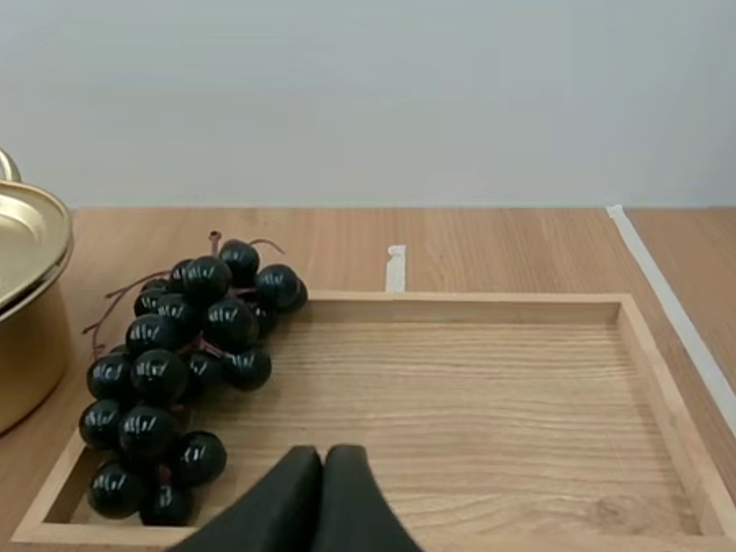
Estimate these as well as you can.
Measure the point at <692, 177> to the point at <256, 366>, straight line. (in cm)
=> Roughly 35.5 centimetres
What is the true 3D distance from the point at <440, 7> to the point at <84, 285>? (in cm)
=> Roughly 28.5 centimetres
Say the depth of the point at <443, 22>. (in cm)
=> Roughly 40.9 centimetres
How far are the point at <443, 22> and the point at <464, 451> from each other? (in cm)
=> Roughly 27.6 centimetres
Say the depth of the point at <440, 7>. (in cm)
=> Roughly 40.4 centimetres
